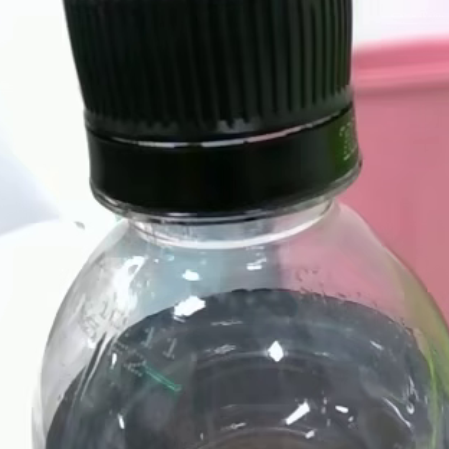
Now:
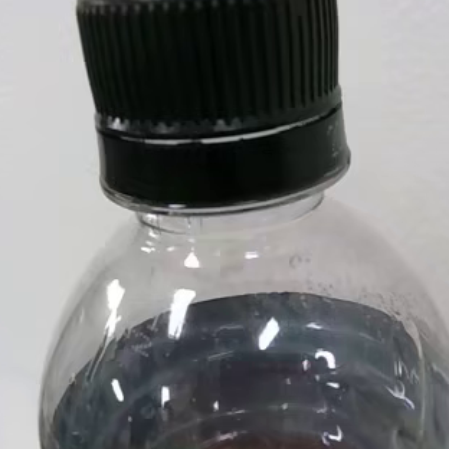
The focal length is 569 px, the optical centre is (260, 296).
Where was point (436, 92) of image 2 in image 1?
out of view
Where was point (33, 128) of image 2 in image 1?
out of view
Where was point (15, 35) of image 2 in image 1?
out of view
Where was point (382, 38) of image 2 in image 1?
out of view
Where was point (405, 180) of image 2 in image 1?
out of view
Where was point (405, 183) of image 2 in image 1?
out of view
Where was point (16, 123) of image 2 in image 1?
out of view
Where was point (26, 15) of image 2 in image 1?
out of view
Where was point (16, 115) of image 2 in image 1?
out of view
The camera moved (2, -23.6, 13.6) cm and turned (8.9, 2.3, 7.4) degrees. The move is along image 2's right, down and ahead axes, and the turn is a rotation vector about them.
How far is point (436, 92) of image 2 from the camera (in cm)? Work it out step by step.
Same point in image 1: out of view, so can't triangulate
Depth ≈ 29.6 cm
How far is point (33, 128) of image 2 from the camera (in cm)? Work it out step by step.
Same point in image 1: out of view, so can't triangulate
Depth ≈ 37.7 cm
